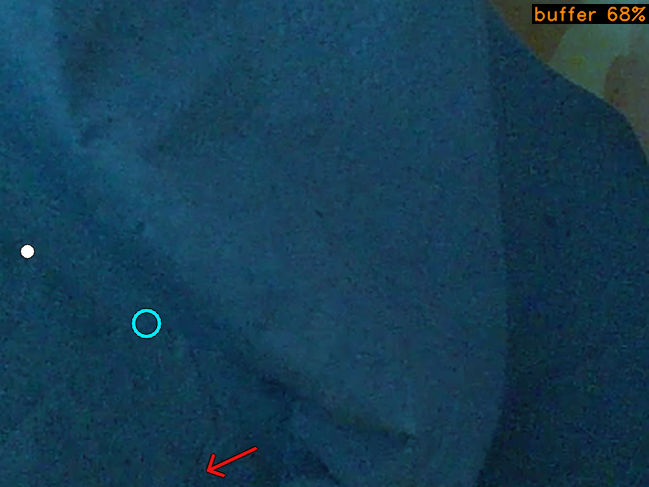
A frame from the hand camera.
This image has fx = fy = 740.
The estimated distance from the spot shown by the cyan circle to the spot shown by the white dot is 19 millimeters.
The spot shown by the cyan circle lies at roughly 102 millimeters from the camera.
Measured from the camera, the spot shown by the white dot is 103 millimeters away.
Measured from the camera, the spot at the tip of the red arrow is 98 millimeters away.
